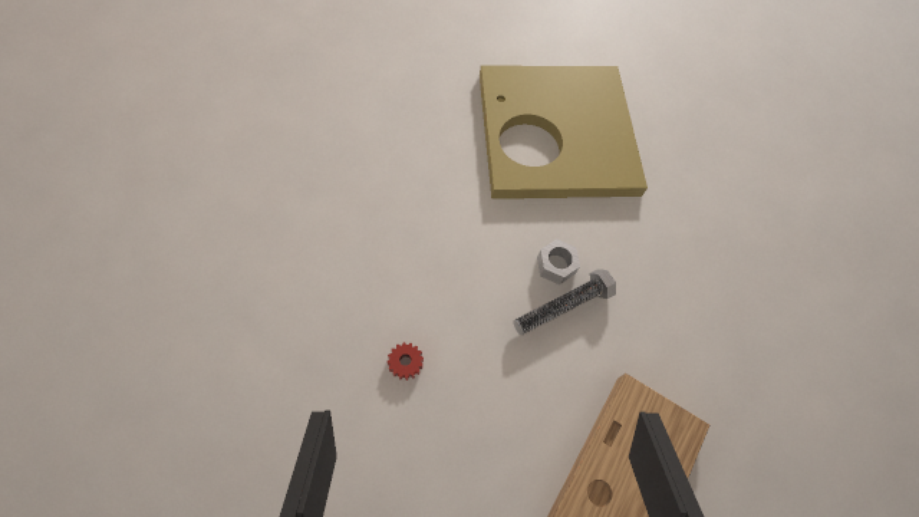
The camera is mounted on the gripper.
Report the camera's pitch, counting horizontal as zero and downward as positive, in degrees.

64

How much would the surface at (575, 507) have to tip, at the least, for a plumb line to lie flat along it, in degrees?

90

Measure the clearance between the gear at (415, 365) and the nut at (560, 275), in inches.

4.0

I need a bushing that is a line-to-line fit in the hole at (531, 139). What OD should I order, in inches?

2.0

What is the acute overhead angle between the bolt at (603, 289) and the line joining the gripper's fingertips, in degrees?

29

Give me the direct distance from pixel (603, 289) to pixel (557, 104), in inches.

6.4

